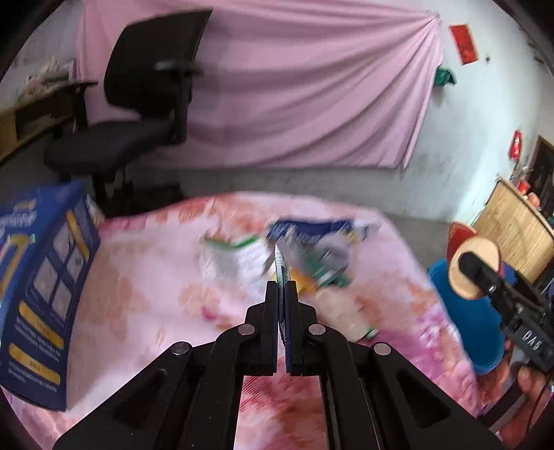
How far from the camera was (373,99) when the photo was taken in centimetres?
82.3

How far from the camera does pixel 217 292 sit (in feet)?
0.56

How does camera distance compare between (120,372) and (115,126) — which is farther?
(115,126)

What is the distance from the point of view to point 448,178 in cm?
132.7

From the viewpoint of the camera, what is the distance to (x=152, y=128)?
46.9 centimetres

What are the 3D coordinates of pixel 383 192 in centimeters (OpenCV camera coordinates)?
(72.7, -28.3, 131.8)

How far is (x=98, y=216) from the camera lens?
0.20 metres

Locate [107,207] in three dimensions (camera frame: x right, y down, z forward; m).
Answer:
(-0.868, -0.131, 0.817)

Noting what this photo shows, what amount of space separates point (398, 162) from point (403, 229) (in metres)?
0.51

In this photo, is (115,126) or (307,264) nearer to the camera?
(307,264)

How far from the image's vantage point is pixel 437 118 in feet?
3.18

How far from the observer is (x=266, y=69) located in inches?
27.74

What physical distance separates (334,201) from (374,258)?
109.4 cm

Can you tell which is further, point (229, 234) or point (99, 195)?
point (99, 195)

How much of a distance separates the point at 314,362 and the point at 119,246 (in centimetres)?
21.2

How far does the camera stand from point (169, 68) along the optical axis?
1.139 feet

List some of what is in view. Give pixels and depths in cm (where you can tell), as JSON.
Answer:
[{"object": "wooden cabinet", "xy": [516, 228]}, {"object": "pink curtain", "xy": [312, 87], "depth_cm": 79.0}, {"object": "flowered pink tablecloth", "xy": [145, 298], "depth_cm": 14.1}, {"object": "tall blue box", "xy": [42, 277]}, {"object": "white toothpaste tube", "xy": [279, 264]}, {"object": "black office chair", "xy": [151, 86], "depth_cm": 54.2}]

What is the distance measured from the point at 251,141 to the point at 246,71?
33.8cm
